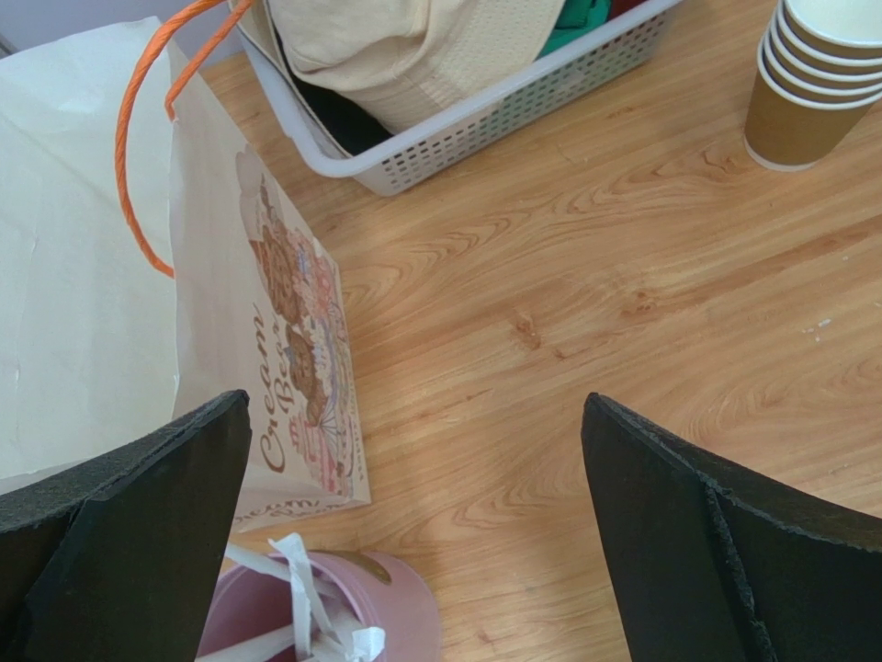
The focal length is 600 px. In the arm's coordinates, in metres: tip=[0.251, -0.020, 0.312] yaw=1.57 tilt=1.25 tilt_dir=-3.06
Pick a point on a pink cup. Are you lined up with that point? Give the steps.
Pink cup: at (386, 591)
Going straight down, the gripper lands at: (517, 514)
Offset right in the image ≈ -0.068 m
Offset up in the image ≈ -0.050 m
Image right, in the arm's axes = (cos(yaw), sin(yaw)) = (cos(1.57), sin(1.57)) = (0.001, 1.000)
Image up, in the arm's axes = (-sin(yaw), cos(yaw)) = (-1.000, 0.001)
Move = offset right * image right + offset up * image up = -0.068 * (0.001, 1.000) + (-0.050) * (-1.000, 0.001) = (0.050, -0.068) m
New position = tip + move = (0.251, -0.020) + (0.050, -0.068) = (0.301, -0.088) m
Distance to move = sqrt(0.050^2 + (-0.068)^2) = 0.084 m
Lined up (within 0.02 m)? 0.084 >= 0.02, so no
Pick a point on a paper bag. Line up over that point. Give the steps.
Paper bag: at (88, 346)
Going straight down, the gripper lands at: (517, 514)
Offset right in the image ≈ -0.227 m
Offset up in the image ≈ 0.080 m
Image right, in the arm's axes = (cos(yaw), sin(yaw)) = (cos(1.57), sin(1.57)) = (0.001, 1.000)
Image up, in the arm's axes = (-sin(yaw), cos(yaw)) = (-1.000, 0.001)
Move = offset right * image right + offset up * image up = -0.227 * (0.001, 1.000) + 0.080 * (-1.000, 0.001) = (-0.080, -0.227) m
New position = tip + move = (0.251, -0.020) + (-0.080, -0.227) = (0.171, -0.247) m
Distance to move = sqrt((-0.080)^2 + (-0.227)^2) = 0.241 m
Lined up before moving (within 0.02 m)? 0.241 >= 0.02, so no
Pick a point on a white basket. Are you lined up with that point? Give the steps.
White basket: at (574, 70)
Going straight down, the gripper lands at: (517, 514)
Offset right in the image ≈ 0.066 m
Offset up in the image ≈ 0.325 m
Image right, in the arm's axes = (cos(yaw), sin(yaw)) = (cos(1.57), sin(1.57)) = (0.001, 1.000)
Image up, in the arm's axes = (-sin(yaw), cos(yaw)) = (-1.000, 0.001)
Move = offset right * image right + offset up * image up = 0.066 * (0.001, 1.000) + 0.325 * (-1.000, 0.001) = (-0.325, 0.066) m
New position = tip + move = (0.251, -0.020) + (-0.325, 0.066) = (-0.074, 0.046) m
Distance to move = sqrt((-0.325)^2 + 0.066^2) = 0.332 m
Lined up (within 0.02 m)? 0.332 >= 0.02, so no
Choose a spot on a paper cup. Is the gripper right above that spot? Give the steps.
Paper cup: at (855, 28)
Going straight down, the gripper lands at: (517, 514)
Offset right in the image ≈ 0.215 m
Offset up in the image ≈ 0.250 m
Image right, in the arm's axes = (cos(yaw), sin(yaw)) = (cos(1.57), sin(1.57)) = (0.001, 1.000)
Image up, in the arm's axes = (-sin(yaw), cos(yaw)) = (-1.000, 0.001)
Move = offset right * image right + offset up * image up = 0.215 * (0.001, 1.000) + 0.250 * (-1.000, 0.001) = (-0.250, 0.215) m
New position = tip + move = (0.251, -0.020) + (-0.250, 0.215) = (0.001, 0.195) m
Distance to move = sqrt((-0.250)^2 + 0.215^2) = 0.330 m
Lined up (within 0.02 m)? 0.330 >= 0.02, so no
